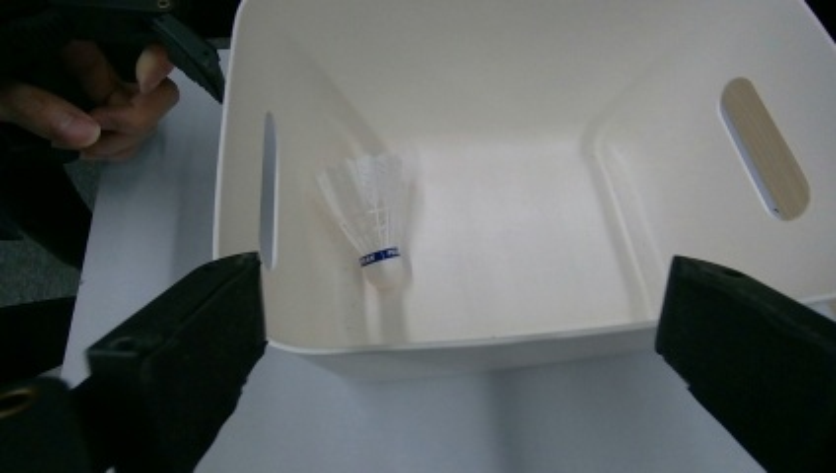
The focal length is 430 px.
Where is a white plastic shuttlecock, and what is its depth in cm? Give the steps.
Location: (361, 184)
Endpoints: (353, 160), (403, 271)
Span in the image = sqrt((403 - 353)**2 + (271 - 160)**2) = 122 px
Real span ~ 8.0 cm
Depth = focal length * real span / span in the image = 430 * 8.0 / 122 = 28.2 cm
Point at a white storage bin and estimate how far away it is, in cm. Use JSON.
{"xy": [545, 105], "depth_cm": 31.1}
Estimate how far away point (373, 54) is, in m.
0.262
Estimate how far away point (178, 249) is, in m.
0.298
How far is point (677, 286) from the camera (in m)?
0.076
